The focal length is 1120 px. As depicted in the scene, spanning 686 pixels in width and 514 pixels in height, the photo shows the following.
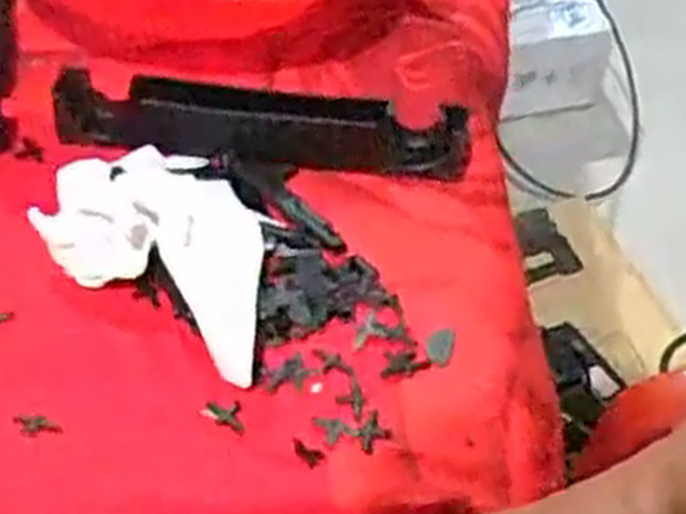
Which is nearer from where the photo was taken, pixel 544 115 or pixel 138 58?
pixel 138 58

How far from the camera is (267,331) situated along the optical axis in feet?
1.533

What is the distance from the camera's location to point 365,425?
0.441 meters

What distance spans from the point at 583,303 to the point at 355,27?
41.8 cm

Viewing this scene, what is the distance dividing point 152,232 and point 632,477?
0.234 metres

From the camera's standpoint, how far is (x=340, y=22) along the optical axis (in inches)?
23.81

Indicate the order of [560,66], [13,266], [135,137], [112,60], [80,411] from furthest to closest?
[560,66] > [112,60] > [135,137] > [13,266] > [80,411]

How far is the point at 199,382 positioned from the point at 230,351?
20mm

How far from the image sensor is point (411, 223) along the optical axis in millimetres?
527

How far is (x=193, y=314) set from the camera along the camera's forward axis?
0.469 metres

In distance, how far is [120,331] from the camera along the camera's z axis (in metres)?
0.467

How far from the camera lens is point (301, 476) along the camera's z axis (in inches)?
16.53

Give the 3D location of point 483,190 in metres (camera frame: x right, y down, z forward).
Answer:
(0.069, -0.032, 0.548)

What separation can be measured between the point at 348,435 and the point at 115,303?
118 millimetres

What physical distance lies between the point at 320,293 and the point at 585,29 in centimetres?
92.9

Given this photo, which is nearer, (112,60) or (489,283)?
(489,283)

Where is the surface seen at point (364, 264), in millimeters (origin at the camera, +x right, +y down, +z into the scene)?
(9, 4, 496)

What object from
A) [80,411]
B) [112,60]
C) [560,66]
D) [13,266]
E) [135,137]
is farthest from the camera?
[560,66]

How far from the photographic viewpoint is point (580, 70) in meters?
1.347

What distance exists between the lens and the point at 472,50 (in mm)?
620

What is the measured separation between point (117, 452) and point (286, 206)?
0.143m

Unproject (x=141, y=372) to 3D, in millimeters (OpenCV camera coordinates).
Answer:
(-82, 47, 450)

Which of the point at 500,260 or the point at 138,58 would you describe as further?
the point at 138,58
